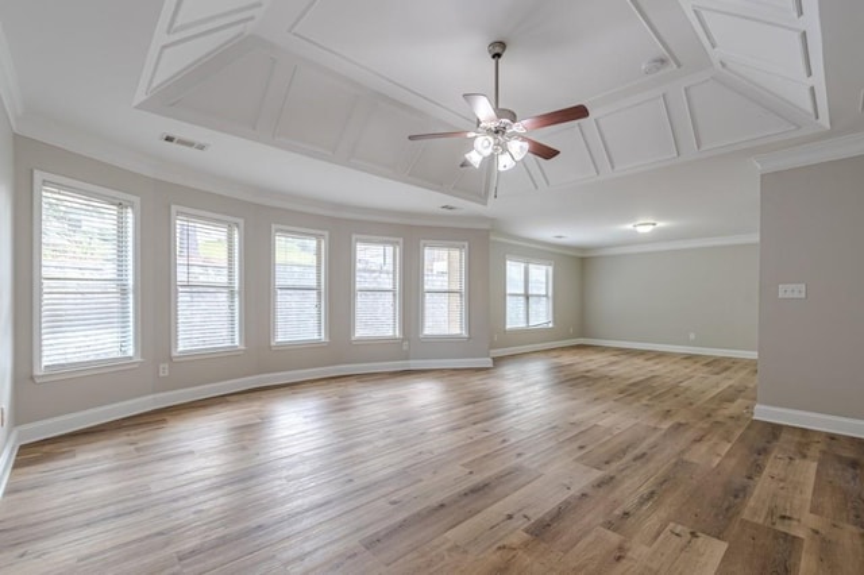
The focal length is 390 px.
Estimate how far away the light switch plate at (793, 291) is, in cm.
370.4
